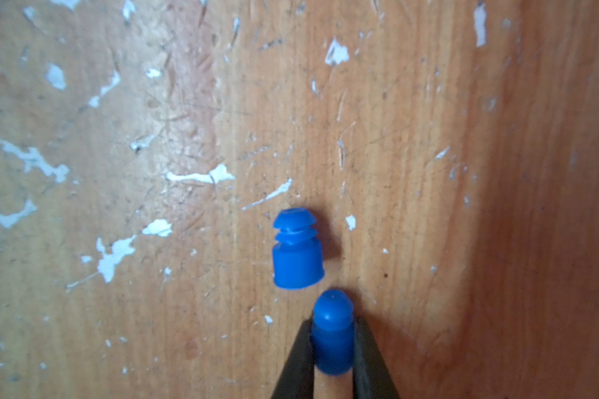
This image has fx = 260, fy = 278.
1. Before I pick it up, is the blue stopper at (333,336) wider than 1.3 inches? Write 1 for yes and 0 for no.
0
